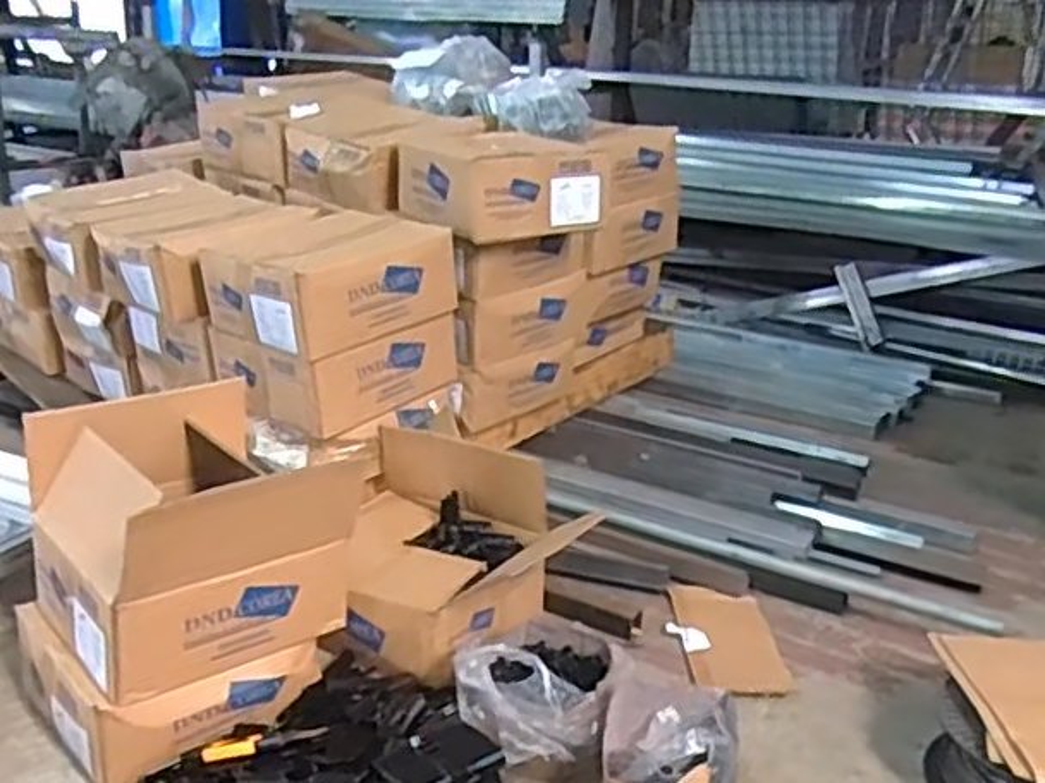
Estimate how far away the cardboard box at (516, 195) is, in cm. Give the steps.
Endpoints: (397, 187), (610, 187)
Actual span ≈ 38.7 cm
Span in the image = 610 - 397 = 213 px
Focal length ≈ 1010 px
Depth = focal length · actual span / span in the image = 1010 · 38.7 / 213 = 183.5 cm
